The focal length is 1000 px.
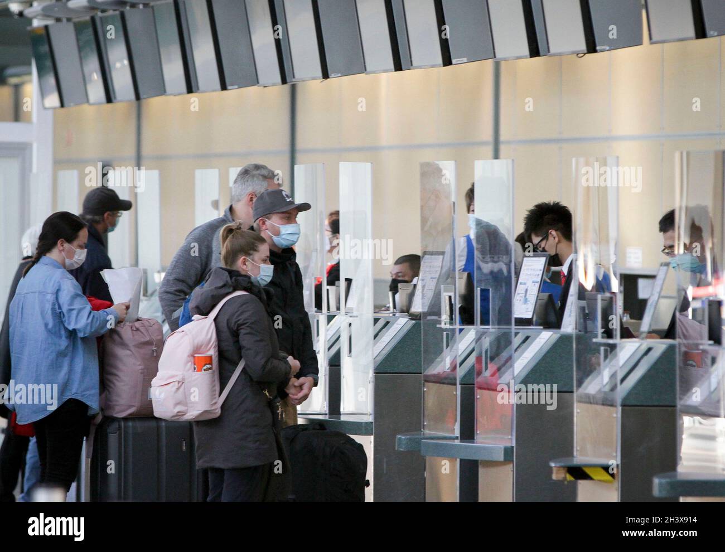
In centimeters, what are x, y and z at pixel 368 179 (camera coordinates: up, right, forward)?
(46, 3, 473)

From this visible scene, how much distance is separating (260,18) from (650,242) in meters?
4.90

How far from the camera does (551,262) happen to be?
618 cm

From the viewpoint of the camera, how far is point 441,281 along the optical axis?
14.4 ft

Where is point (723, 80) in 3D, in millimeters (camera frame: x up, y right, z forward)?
(1795, 3302, 9148)

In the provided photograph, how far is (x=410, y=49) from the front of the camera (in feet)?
33.1

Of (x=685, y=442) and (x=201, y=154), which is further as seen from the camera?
(x=201, y=154)

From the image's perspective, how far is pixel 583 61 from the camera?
10031 millimetres

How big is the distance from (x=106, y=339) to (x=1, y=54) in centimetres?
1048

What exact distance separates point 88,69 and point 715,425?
36.7 feet

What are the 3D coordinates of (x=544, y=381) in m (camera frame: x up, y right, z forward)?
(-0.42, 0.72, 3.95)

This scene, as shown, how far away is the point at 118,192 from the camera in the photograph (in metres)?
10.9

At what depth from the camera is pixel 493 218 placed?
13.5 feet

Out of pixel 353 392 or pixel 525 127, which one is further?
pixel 525 127

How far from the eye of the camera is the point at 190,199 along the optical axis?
13648 millimetres

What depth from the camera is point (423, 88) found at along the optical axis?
1136 centimetres

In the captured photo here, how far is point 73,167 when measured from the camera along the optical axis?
14508mm

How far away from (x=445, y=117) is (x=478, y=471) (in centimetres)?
736

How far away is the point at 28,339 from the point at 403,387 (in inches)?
67.4

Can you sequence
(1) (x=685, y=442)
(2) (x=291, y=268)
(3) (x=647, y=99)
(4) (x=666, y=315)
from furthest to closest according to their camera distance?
(3) (x=647, y=99) → (4) (x=666, y=315) → (2) (x=291, y=268) → (1) (x=685, y=442)

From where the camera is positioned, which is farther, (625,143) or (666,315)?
(625,143)

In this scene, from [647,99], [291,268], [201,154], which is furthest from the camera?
[201,154]

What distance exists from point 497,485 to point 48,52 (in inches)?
433
